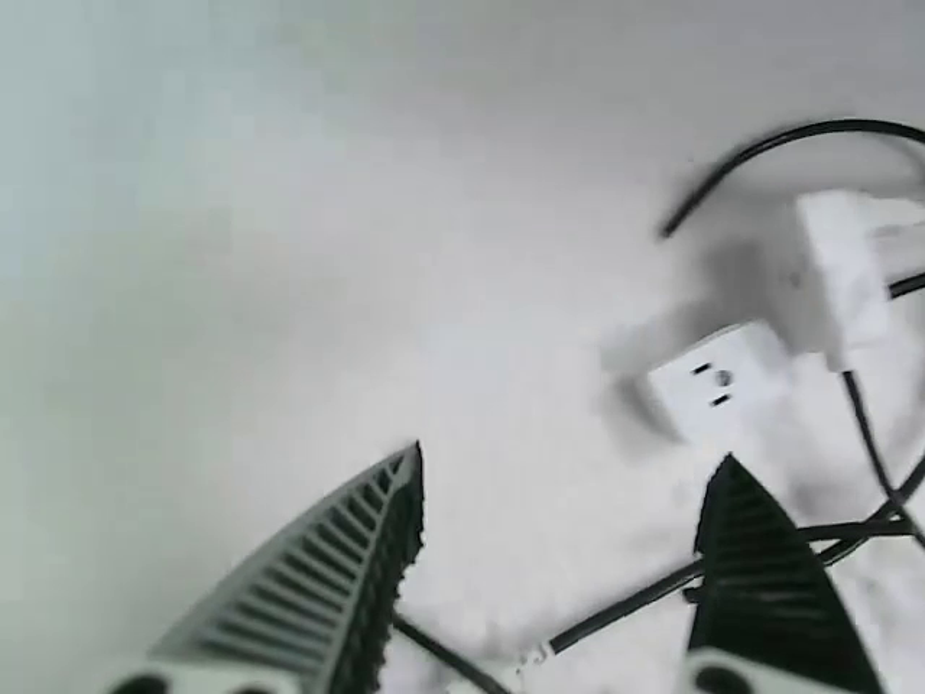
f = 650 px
<question>open gripper how much for the smooth white plug at (698, 393), in m? Just the number.</question>
<answer>0.035</answer>
<question>What's the span of the smooth white plug at (698, 393) along its longest direction, in m? Just the number.</question>
<answer>0.057</answer>
<question>Compute the depth of the smooth white plug at (698, 393) in camera coordinates. Answer in m. Just the number.</question>
<answer>0.251</answer>
